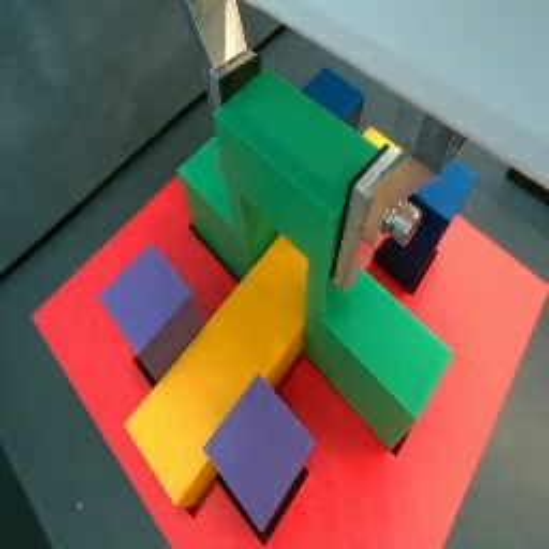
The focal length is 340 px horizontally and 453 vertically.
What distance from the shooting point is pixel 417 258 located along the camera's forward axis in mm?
187

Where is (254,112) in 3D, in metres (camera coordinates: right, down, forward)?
(-0.006, -0.049, 0.134)

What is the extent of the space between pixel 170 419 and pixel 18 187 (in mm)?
224

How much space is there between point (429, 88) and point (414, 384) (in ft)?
0.35

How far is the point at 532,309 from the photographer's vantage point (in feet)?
0.66

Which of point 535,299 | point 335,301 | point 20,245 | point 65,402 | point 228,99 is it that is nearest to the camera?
point 228,99

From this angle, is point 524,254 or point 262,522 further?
point 524,254

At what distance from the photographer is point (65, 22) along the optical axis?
27.8 cm

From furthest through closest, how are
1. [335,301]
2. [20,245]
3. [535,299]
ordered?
1. [20,245]
2. [535,299]
3. [335,301]

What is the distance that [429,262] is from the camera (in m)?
0.21

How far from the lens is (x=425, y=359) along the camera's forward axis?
0.15m

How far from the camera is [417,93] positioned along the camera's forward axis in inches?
2.49

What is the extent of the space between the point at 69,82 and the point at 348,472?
1.021 ft

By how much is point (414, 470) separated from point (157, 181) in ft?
0.89

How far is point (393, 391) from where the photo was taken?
0.14m

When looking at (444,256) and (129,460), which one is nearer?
(129,460)

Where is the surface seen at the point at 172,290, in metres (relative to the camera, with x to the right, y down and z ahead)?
(-0.042, 0.004, 0.146)

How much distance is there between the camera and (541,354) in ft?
0.81

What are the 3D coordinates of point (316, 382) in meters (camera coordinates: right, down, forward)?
(0.027, 0.044, 0.187)

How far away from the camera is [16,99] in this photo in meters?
0.27

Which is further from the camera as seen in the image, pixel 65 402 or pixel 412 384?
pixel 65 402

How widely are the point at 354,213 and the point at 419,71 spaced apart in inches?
1.96

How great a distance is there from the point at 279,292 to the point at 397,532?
10.4cm
